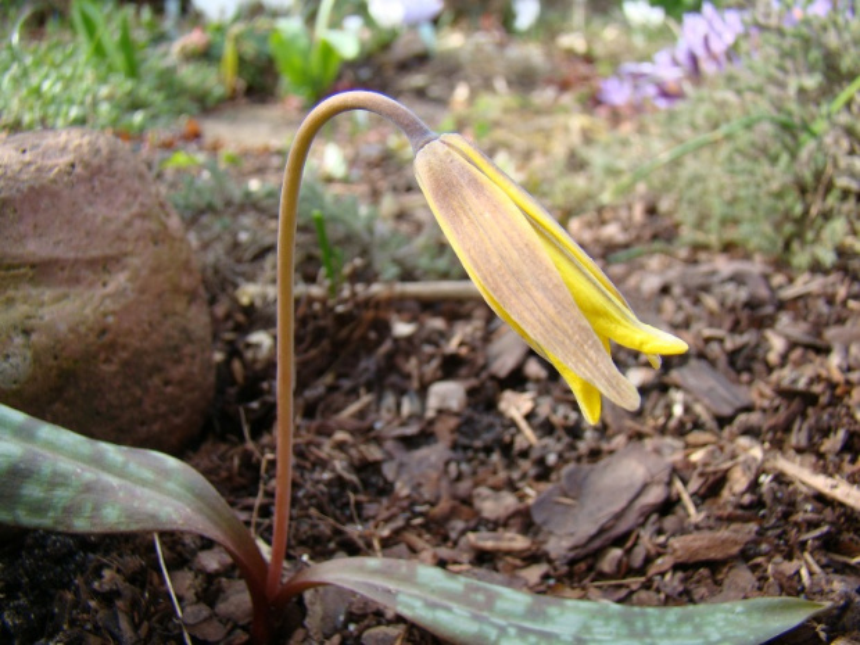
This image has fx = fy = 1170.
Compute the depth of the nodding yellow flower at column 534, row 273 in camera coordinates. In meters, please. ~0.126 m
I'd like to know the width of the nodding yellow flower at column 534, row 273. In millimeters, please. ~11 mm
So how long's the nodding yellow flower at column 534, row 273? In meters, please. ~0.036 m
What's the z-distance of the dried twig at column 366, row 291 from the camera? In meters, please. ~0.205 m
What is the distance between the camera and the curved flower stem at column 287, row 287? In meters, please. ~0.139 m
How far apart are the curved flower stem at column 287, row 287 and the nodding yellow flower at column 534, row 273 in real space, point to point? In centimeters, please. ~3.1 cm
